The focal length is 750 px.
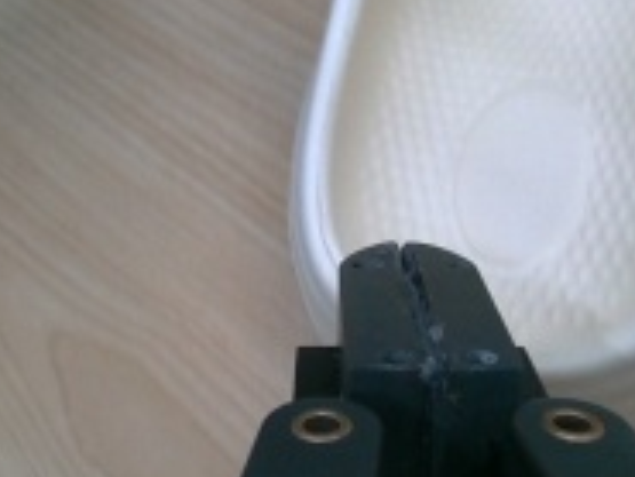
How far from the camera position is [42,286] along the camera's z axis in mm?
193

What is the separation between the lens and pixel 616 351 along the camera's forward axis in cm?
10.8

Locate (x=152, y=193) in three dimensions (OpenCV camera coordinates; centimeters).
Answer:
(-4.4, -1.2, 20.1)

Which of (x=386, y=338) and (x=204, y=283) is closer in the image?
(x=386, y=338)

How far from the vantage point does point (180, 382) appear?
0.557ft

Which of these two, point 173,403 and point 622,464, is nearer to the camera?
point 622,464

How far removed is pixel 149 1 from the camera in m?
0.244

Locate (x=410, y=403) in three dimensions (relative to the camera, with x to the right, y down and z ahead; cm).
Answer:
(1.0, 1.7, 7.8)

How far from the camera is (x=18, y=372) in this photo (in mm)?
180

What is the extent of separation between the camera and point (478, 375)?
76 millimetres

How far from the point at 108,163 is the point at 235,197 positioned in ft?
0.136

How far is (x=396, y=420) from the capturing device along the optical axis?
78 millimetres

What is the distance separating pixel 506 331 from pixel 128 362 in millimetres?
115

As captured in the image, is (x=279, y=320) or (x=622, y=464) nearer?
(x=622, y=464)

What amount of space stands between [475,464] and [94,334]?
12.6cm

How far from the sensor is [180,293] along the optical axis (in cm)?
18.2

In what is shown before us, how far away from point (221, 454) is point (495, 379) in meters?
0.096

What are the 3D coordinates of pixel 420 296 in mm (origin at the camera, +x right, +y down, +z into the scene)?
(13, 7, 92)

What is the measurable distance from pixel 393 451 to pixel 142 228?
131 mm

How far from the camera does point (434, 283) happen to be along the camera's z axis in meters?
0.094
